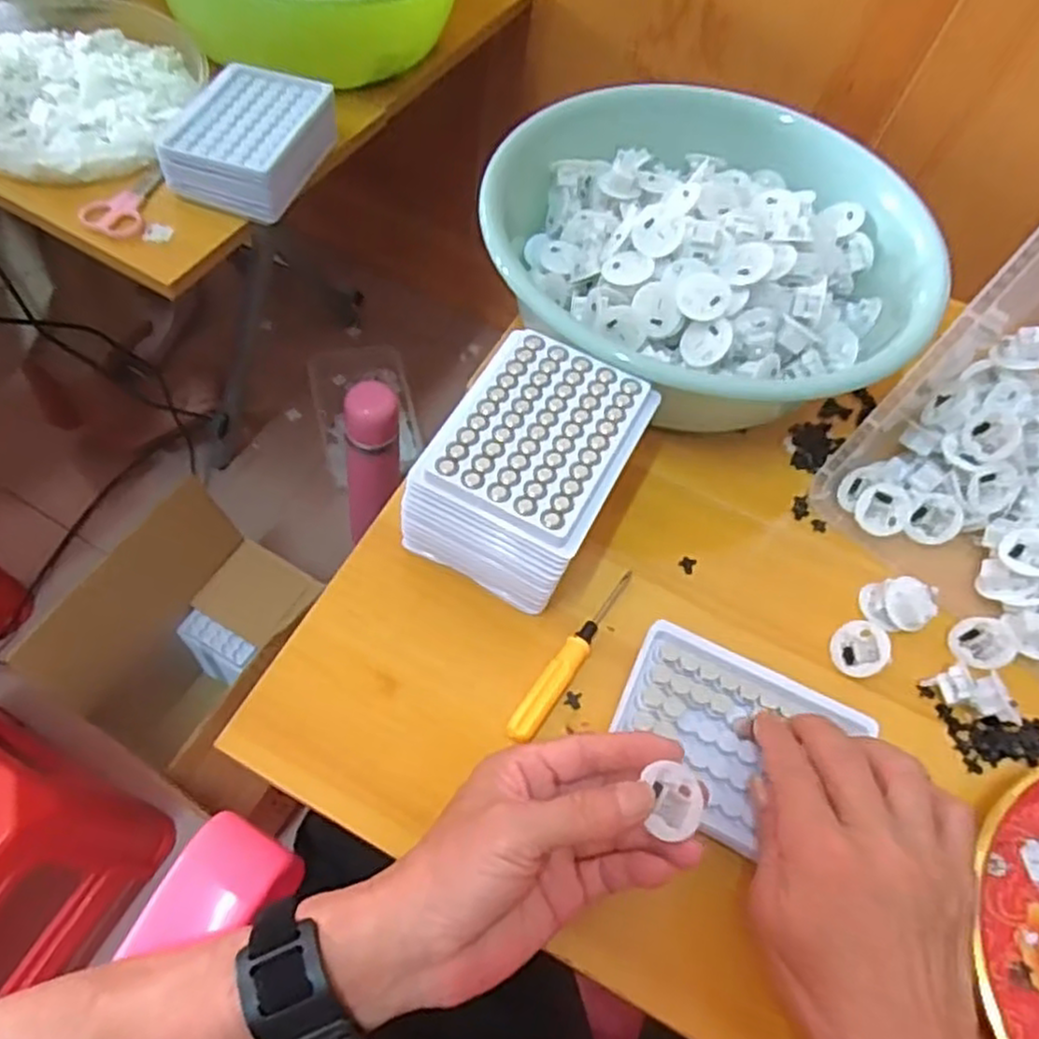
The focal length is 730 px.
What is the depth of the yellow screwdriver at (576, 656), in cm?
43.1
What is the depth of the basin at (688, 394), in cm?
51.9
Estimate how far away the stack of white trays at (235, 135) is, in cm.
59.9
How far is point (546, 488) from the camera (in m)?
0.40
